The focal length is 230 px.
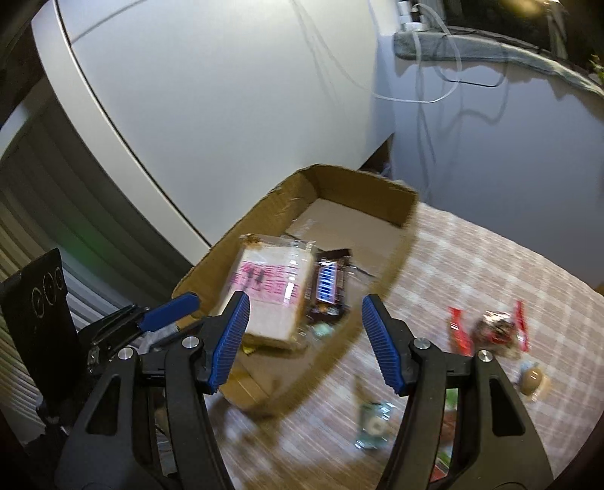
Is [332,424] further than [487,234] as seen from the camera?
No

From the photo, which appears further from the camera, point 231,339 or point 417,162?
point 417,162

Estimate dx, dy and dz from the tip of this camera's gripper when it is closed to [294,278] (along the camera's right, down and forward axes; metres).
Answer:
(-0.009, 0.001, 0.087)

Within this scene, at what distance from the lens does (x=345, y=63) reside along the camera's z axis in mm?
397

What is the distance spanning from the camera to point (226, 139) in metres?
0.304

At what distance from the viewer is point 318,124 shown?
42.2 cm

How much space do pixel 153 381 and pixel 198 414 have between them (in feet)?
0.100

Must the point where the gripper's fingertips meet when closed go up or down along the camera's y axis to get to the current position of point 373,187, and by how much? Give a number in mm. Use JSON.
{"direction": "up", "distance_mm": 96}

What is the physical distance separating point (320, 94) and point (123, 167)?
365mm

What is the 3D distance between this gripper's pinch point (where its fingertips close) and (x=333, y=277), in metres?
0.106

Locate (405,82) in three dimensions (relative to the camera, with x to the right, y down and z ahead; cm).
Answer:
(28.0, -42.8, 48.9)

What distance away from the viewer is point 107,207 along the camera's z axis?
0.983 ft

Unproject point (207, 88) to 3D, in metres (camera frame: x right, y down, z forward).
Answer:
(-0.130, -0.202, 0.247)

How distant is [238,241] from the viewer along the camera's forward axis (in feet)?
0.911

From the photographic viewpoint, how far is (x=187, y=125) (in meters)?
0.253

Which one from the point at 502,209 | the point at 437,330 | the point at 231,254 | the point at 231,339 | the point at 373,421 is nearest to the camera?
the point at 231,339

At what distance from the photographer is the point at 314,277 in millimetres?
234

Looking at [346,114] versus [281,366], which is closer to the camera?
[281,366]

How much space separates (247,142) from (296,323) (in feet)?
0.896

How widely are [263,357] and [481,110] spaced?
0.683 m

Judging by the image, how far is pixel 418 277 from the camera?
8.81 inches

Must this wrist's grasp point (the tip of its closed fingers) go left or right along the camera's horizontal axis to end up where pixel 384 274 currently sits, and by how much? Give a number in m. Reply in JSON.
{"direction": "right", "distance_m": 0.066}

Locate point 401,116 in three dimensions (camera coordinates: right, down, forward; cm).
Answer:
(29.5, -36.8, 59.1)

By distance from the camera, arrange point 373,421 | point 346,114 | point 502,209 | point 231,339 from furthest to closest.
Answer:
point 502,209
point 346,114
point 373,421
point 231,339

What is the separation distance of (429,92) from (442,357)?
0.655 metres

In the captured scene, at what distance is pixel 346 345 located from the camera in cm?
20.5
